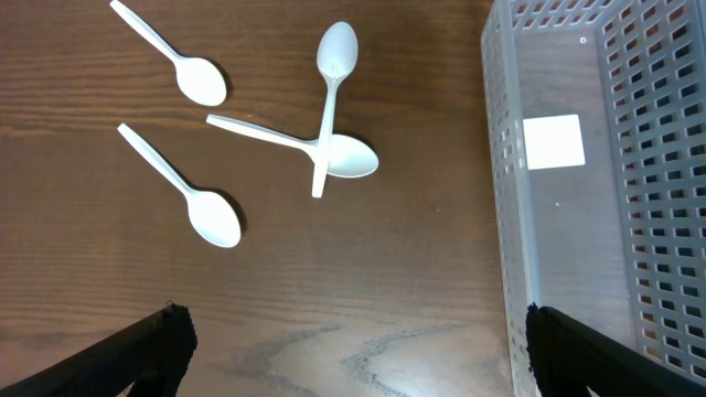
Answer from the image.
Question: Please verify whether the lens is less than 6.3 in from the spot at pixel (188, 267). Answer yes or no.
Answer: No.

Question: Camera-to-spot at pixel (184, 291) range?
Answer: 12.8 in.

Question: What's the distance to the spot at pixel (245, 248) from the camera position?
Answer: 12.8 in.

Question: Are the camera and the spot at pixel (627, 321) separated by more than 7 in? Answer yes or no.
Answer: Yes.

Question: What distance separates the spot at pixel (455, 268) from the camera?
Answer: 12.3 in.

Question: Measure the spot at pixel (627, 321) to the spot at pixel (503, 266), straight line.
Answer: 4.5 in.

